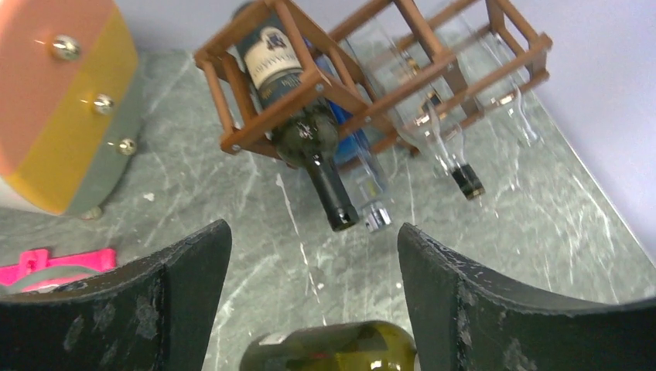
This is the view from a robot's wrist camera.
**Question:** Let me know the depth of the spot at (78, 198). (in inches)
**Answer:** 13.6 in

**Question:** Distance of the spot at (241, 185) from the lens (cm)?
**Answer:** 48.6 cm

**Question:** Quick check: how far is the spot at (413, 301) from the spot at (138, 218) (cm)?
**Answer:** 41.7 cm

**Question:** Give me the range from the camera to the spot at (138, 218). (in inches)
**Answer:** 17.0 in

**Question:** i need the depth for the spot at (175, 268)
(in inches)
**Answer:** 3.7 in

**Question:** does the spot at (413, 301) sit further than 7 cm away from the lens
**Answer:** yes

